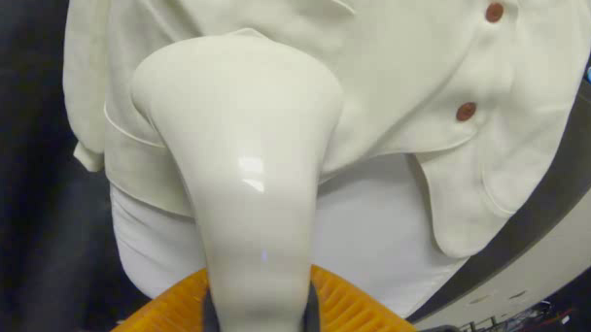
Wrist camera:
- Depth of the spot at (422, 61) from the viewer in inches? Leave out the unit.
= 5.5
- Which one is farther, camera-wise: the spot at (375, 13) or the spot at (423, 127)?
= spot at (423, 127)
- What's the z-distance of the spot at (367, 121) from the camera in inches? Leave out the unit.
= 6.0
